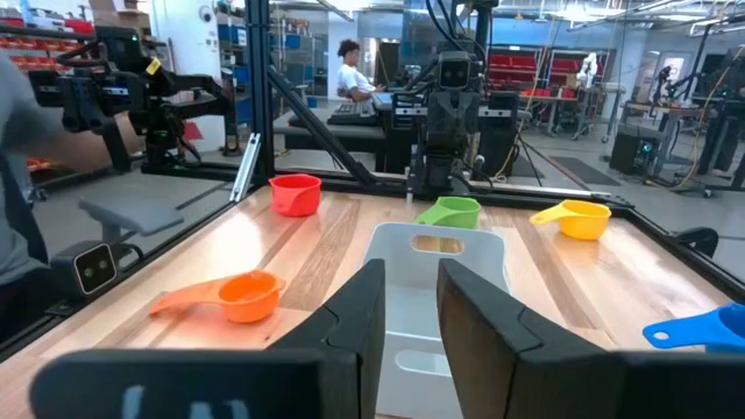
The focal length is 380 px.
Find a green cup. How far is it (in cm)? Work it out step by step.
Pixel: (448, 212)
Edge pixels: (427, 209), (478, 214)
Size in pixels = sqrt((478 - 427)^2 + (214 - 209)^2) = 51 px
Physical size ≈ 8.4 cm
Distance = focal length * physical size / size in pixels = 380 * 8.4 / 51 = 62.6 cm
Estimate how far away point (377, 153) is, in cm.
117.9
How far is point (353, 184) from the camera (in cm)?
78.6
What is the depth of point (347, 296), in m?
0.08
